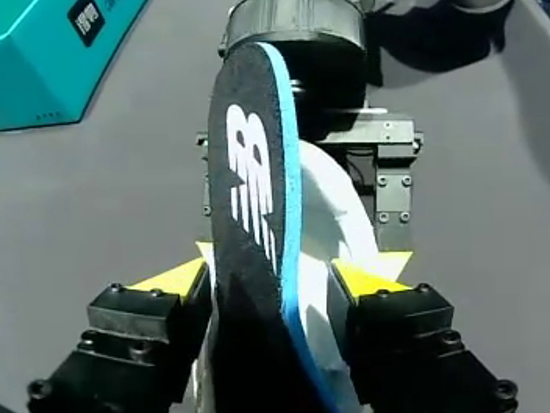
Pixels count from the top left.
the shoe located at 339,215 distance from viewpoint (centimeters): 13.6
sensor-to-insole located at 257,238 distance (centimeters): 9.4
distance camera to the point at 128,183 (centimeters): 28.2
the point at 363,152 camera distance (centimeters): 18.1
closer: the point at 35,341 or the point at 86,150: point at 35,341
